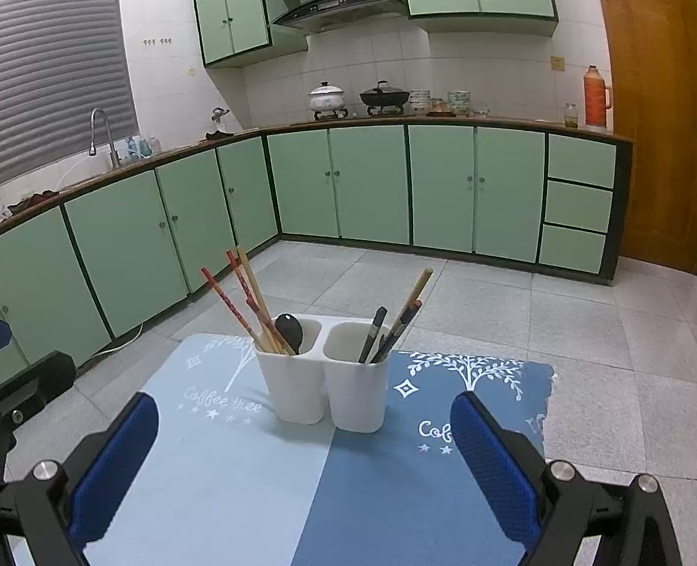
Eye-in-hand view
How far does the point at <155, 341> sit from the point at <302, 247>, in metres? around 1.13 m
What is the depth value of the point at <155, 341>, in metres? around 1.46 m
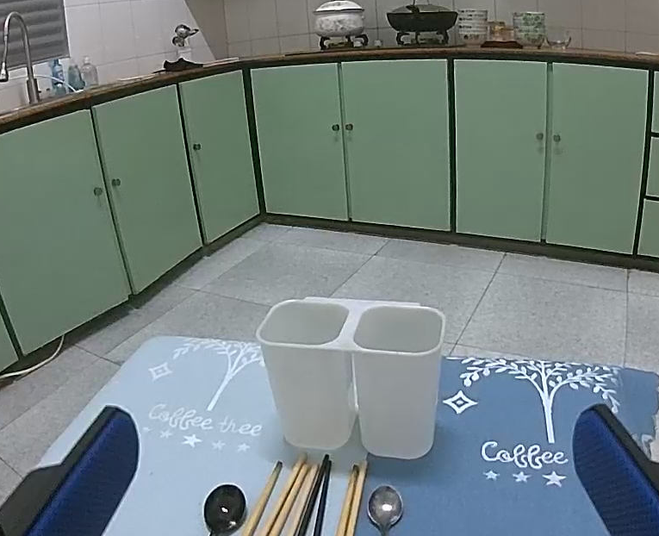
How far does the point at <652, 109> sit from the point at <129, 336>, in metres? around 1.93 m
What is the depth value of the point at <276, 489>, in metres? around 0.43 m
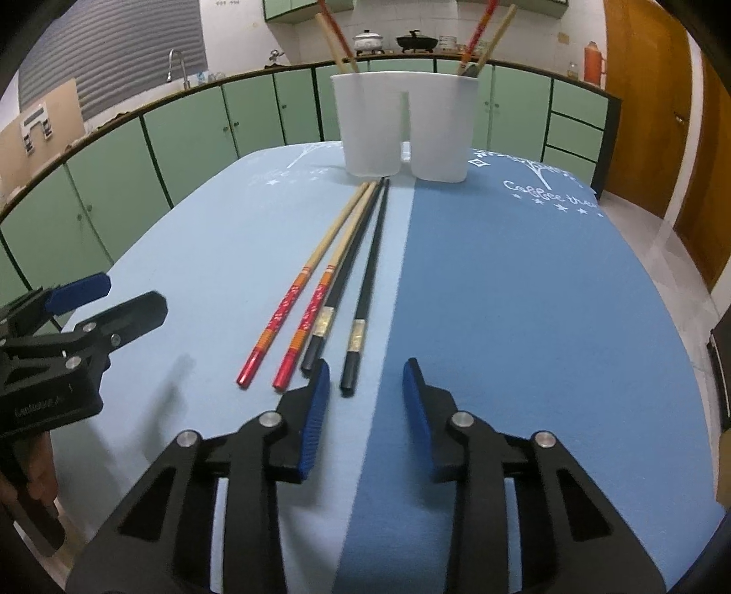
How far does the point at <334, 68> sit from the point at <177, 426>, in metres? around 2.23 m
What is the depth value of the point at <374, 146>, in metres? around 0.27 m
